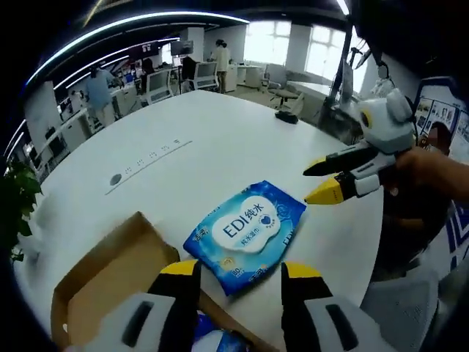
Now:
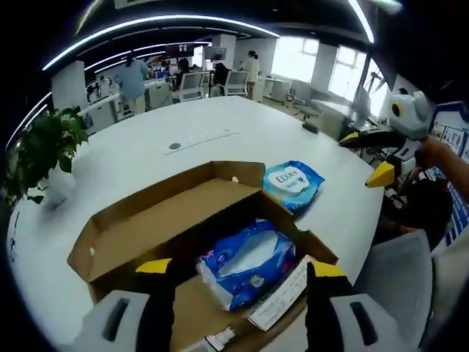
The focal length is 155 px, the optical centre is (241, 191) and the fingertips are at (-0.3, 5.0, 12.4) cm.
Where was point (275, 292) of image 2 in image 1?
out of view
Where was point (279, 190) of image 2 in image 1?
[229, 251]
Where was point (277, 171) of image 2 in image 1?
[228, 214]
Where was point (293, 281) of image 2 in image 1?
out of view
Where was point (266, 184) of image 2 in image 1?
[208, 244]
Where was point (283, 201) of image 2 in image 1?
[235, 271]
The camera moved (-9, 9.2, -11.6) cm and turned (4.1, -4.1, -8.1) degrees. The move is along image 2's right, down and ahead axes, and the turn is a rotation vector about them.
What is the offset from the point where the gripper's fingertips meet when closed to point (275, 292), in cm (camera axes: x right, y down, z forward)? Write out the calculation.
Same point in image 1: out of view, so can't triangulate
Depth ≈ 15.1 cm
Right of the camera ≈ 3.9 cm
Down from the camera ≈ 11.8 cm
Offset = (right, down, depth) - fingertips = (3.9, 11.8, 15.1) - (-0.3, 5.0, 12.4) = (4.2, 6.8, 2.7) cm
Would closing now pinch that exact spot? no
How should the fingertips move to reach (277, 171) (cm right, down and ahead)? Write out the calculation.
Same point in image 1: (228, 214)
Lens distortion: small
Corrected for the turn = (228, 214) rotated by (-4.1, 4.1, 8.1) degrees = (235, 224)
Disparity in y = 224 - 171 = 53 px
Pixels from centre = 224 - 191 = 33 px
Depth = (focal length * move down - pixels from centre * move ahead) / disparity = (155 * 9.2 - 33 * (-11.6)) / 53 = (1426 - (-382.8)) / 53 = 1808.8 / 53 = 34.1 cm
Right of the camera ≈ 8.1 cm
Down from the camera ≈ -4.4 cm
Offset = (right, down, depth) - fingertips = (8.1, -4.4, 34.1) - (-0.3, 5.0, 12.4) = (8.4, -9.4, 21.7) cm
Would closing now pinch that exact spot? no
